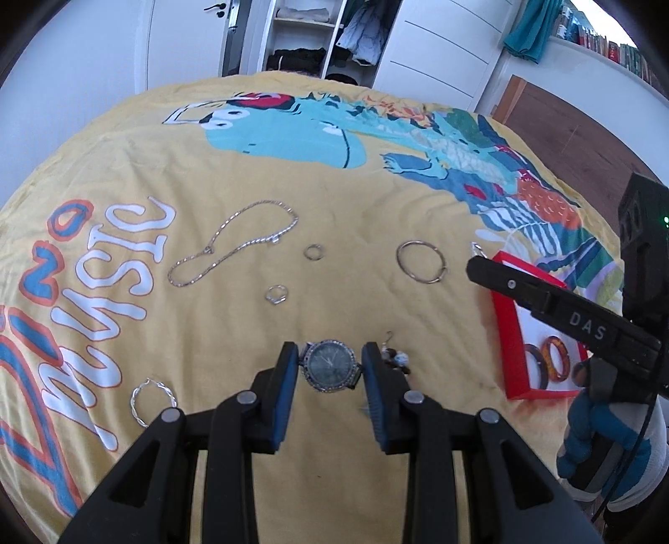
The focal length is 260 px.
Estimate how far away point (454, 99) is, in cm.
120.6
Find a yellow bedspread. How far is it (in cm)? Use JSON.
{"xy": [356, 200], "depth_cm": 34.8}
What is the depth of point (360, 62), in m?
1.069
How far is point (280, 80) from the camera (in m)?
0.739
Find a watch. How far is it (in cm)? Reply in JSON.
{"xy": [330, 364], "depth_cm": 11.0}
